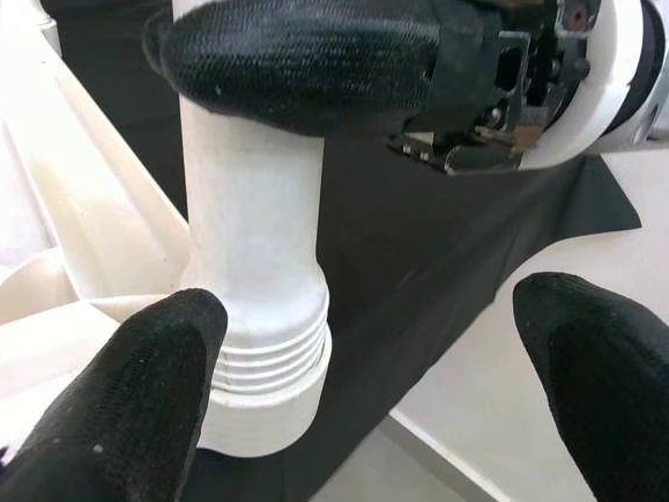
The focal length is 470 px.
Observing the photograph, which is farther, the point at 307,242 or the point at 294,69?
the point at 307,242

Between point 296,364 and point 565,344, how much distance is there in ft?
0.409

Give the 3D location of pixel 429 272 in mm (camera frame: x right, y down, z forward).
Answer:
(66, 15, 330)

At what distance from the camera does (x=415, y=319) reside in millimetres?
319

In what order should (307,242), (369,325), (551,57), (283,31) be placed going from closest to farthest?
(283,31), (551,57), (307,242), (369,325)

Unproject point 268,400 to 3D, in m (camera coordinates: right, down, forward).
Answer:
(-0.026, 0.059, 0.189)

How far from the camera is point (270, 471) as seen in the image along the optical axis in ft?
0.699

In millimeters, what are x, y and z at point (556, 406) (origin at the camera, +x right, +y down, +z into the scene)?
(41, 28, 86)

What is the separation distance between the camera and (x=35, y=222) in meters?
0.276

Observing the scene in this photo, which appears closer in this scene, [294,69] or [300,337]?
[294,69]

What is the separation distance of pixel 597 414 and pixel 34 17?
0.558 meters

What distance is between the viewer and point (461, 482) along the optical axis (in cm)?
86.3

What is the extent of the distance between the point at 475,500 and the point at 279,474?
781 mm

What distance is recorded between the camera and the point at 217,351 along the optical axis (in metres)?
0.096

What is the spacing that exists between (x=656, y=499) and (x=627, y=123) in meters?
0.118

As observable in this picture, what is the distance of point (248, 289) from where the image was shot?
6.60 inches

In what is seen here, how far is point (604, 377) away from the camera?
73 mm

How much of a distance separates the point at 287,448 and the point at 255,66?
183 mm

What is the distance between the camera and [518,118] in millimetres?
118

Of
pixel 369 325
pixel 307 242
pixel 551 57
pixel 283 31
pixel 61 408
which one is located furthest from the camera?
pixel 369 325

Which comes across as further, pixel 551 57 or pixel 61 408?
pixel 551 57

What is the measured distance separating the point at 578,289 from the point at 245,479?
0.557ft

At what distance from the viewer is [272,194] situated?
14.5 cm
